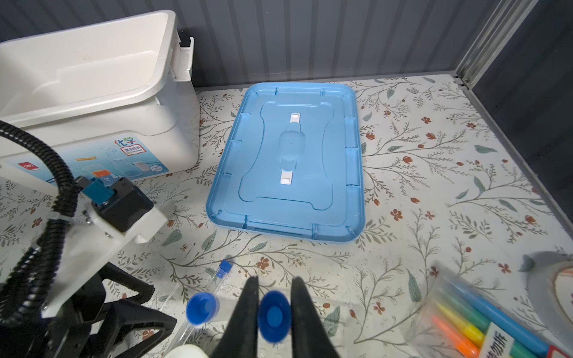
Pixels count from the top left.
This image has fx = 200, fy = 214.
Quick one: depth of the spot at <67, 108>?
223 millimeters
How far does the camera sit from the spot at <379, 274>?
262 millimeters
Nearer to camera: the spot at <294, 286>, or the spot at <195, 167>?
The spot at <294, 286>
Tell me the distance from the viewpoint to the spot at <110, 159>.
311 millimeters
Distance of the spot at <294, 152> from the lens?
375 millimeters
